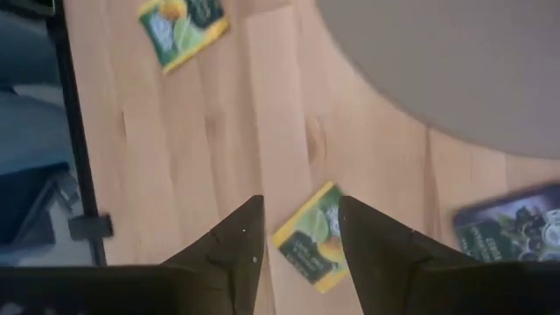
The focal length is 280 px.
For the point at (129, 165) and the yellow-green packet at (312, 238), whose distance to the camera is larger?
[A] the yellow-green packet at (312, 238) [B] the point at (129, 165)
[B] the point at (129, 165)

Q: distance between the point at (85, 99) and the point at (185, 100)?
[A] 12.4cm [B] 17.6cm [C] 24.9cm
[A] 12.4cm

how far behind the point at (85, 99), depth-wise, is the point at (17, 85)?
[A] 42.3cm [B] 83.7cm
[A] 42.3cm

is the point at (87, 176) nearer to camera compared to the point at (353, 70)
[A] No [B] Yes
[A] No

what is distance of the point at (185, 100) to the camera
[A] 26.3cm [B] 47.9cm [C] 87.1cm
[A] 26.3cm

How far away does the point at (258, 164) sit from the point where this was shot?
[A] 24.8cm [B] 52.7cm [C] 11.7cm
[A] 24.8cm

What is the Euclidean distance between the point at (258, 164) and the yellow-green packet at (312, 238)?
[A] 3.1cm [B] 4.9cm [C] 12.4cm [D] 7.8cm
[D] 7.8cm

